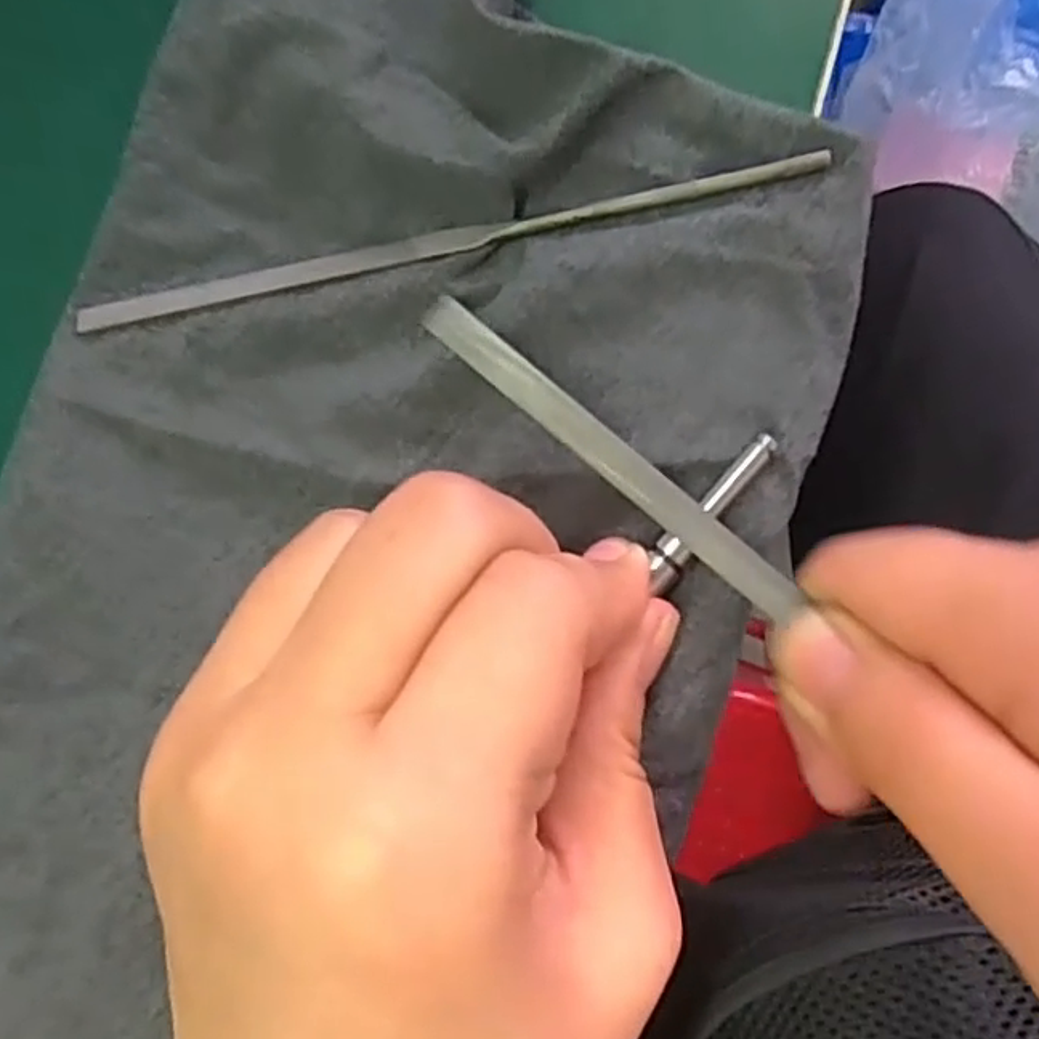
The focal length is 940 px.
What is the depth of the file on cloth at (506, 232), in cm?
17.0
